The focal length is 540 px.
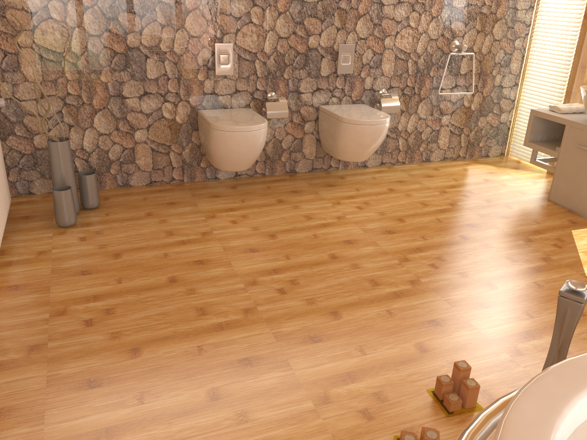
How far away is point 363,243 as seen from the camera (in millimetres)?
3012

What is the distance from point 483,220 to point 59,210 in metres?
2.50

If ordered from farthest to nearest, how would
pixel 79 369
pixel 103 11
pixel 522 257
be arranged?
pixel 103 11 → pixel 522 257 → pixel 79 369

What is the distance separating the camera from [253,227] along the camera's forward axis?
124 inches

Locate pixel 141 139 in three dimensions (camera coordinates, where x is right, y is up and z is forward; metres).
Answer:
(-0.99, 0.52, 3.57)

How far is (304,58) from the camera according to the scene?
3.76 m

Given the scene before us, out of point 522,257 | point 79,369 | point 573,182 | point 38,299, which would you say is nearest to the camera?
point 79,369

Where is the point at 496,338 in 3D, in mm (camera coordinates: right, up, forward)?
(835, -486, 2219)

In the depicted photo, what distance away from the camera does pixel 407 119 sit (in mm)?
4239

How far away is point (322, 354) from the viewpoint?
208 cm

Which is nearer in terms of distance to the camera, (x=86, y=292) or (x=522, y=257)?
(x=86, y=292)

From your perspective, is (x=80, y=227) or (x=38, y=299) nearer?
(x=38, y=299)

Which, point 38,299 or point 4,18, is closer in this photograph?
point 38,299

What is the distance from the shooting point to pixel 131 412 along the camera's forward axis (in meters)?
1.76

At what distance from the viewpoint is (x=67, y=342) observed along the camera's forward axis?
2092 millimetres

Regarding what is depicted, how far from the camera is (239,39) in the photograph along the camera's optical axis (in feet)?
11.7

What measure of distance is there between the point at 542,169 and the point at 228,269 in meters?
3.02

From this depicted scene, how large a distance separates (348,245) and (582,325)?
1193 millimetres

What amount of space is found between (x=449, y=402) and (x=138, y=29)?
9.01 ft

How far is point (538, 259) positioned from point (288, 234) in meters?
1.37

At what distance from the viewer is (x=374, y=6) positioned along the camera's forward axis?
3796 mm

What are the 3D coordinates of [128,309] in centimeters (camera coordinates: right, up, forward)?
(-70, -38, 232)

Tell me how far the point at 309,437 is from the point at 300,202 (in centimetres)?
203
